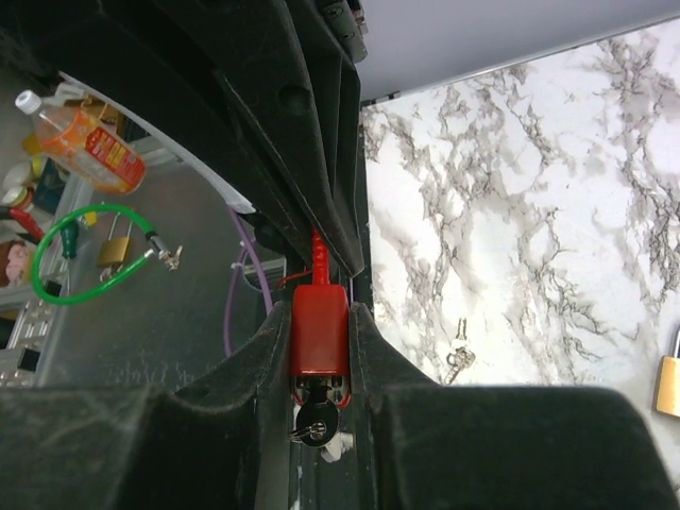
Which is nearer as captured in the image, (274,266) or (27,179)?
(274,266)

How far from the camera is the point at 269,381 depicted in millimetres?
82

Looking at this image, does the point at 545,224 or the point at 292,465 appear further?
the point at 545,224

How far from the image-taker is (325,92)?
5.65 inches

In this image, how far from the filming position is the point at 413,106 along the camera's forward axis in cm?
61.6

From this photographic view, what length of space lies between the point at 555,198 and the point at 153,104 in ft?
1.565

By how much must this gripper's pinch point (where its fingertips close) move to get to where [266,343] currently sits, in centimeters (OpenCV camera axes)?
(-1.3, 0.2, -4.5)

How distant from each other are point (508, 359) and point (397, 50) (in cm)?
47.0

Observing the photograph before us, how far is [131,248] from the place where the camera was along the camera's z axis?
0.670 metres

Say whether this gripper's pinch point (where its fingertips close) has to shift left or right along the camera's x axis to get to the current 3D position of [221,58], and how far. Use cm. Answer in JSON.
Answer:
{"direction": "left", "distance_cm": 2.1}

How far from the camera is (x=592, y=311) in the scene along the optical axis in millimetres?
410

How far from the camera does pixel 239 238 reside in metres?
0.609

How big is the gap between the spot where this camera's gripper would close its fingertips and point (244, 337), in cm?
40.8

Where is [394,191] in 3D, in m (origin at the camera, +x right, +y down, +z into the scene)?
(0.069, -0.087, 0.558)

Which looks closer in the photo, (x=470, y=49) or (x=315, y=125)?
(x=315, y=125)

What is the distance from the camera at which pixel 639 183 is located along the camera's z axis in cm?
45.2

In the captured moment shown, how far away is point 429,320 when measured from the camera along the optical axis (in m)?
0.462

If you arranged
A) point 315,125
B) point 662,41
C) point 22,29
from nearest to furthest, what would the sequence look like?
1. point 22,29
2. point 315,125
3. point 662,41

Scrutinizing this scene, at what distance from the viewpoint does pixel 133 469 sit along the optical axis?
3.3cm

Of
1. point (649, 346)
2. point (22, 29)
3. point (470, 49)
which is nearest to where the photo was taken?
point (22, 29)

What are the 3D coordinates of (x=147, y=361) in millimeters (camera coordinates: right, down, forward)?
(-268, 143, 568)

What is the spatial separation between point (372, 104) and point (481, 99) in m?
0.176

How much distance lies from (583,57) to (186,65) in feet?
2.046

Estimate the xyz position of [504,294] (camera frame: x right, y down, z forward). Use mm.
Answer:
(173, 40, 447)

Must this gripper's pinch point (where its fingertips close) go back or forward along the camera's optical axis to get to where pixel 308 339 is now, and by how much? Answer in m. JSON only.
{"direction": "back", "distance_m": 0.026}

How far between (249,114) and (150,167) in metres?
0.746

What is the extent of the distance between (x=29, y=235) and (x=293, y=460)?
2.806 feet
